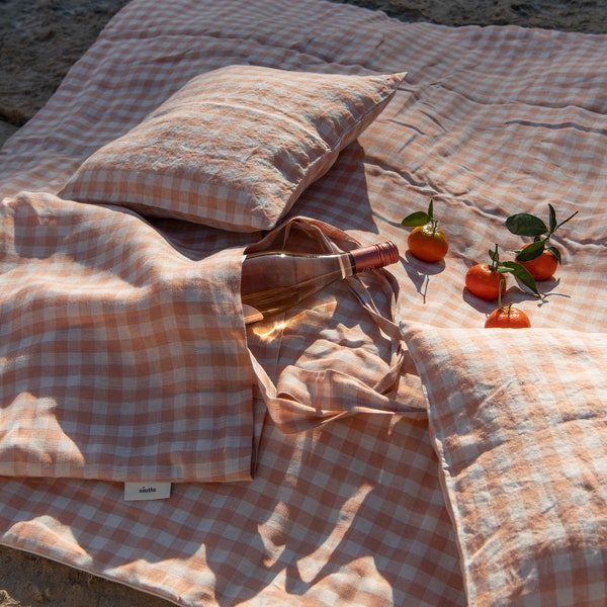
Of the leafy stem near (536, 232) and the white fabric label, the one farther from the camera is the leafy stem.
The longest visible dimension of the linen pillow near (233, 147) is 0.5 m.
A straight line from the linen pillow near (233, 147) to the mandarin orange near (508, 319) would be 0.4 m long.
